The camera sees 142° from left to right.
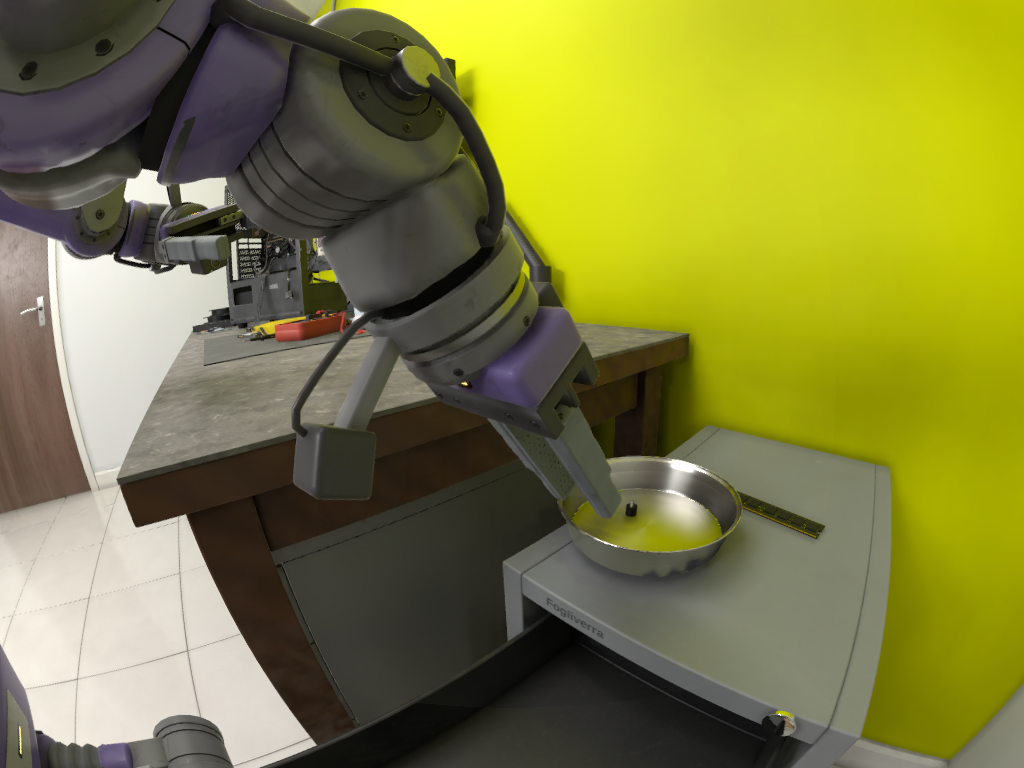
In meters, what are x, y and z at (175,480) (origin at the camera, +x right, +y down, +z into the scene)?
(-0.186, 0.053, 0.171)

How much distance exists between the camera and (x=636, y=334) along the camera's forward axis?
0.55 metres

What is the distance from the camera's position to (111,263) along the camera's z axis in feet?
4.37

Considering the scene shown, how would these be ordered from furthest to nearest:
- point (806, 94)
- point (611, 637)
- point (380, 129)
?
1. point (806, 94)
2. point (611, 637)
3. point (380, 129)

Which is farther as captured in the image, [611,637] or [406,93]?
[611,637]

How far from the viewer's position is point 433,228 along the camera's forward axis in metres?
0.12

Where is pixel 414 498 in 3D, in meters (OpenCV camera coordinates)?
(-0.083, 0.097, 0.335)

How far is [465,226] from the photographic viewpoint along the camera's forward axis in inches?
4.88

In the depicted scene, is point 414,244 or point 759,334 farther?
point 759,334

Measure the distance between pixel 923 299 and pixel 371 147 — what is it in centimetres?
55.6

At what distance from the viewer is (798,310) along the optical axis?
43.1 cm

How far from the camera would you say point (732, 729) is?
20.4 centimetres

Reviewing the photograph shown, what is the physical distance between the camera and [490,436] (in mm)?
383

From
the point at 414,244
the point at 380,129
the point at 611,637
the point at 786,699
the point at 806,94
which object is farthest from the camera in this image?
the point at 806,94

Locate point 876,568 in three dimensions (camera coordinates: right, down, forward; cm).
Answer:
(29.3, 14.8, 21.5)

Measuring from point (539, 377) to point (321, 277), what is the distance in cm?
190.2

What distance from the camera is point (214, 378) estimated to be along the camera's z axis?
0.39 m

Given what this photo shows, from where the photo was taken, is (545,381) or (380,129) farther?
(545,381)

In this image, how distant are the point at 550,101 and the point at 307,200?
71.8 cm

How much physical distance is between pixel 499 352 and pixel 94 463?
259.8cm

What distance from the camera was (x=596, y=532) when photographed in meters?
0.31

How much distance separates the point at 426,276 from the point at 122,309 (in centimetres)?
239.3

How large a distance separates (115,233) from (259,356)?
28.0cm
